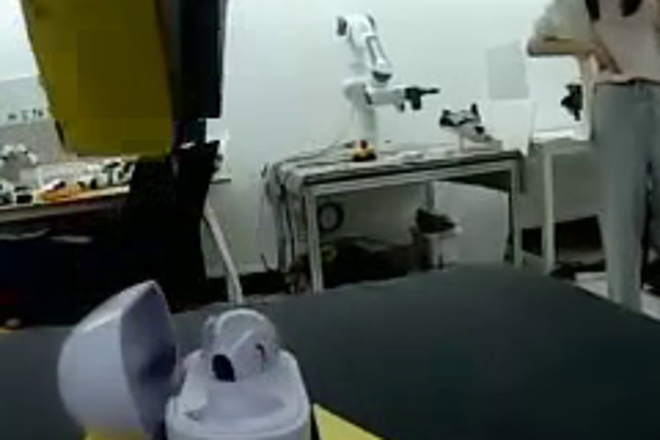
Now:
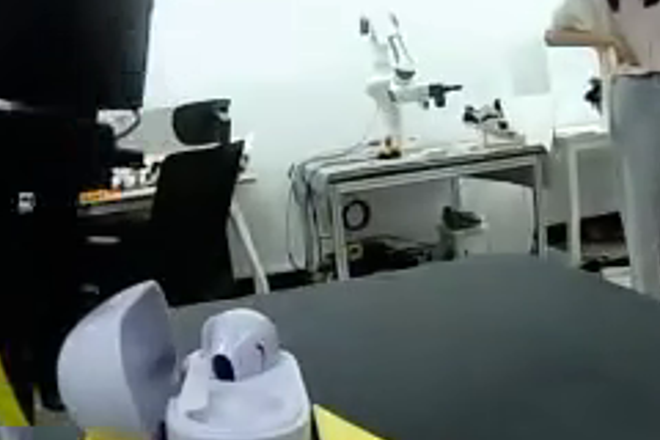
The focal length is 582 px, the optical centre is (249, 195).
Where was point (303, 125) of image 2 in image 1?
[272, 124]
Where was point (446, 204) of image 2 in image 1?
[420, 207]
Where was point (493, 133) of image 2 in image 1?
[470, 137]
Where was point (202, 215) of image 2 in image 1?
[175, 215]
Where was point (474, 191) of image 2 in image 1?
[448, 194]
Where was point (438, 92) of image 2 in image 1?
[415, 95]
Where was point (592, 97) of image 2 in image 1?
[570, 103]
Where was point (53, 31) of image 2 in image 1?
moved
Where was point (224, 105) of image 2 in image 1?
hidden
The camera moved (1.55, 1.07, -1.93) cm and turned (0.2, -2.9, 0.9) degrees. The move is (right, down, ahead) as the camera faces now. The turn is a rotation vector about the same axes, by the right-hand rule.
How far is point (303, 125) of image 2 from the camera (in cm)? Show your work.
Match in image 1: (272, 124)
Lens distortion: small
With the camera's turn undone = (272, 124) rotated by (-0.2, 2.9, -0.9) degrees = (300, 125)
Shift in x = 300 - 303 = -3 px, too small to triangulate
Depth ≈ 309.2 cm
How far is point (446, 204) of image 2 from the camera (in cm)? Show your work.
Match in image 1: (420, 207)
Lens distortion: too large to triangulate
Depth ≈ 310.4 cm
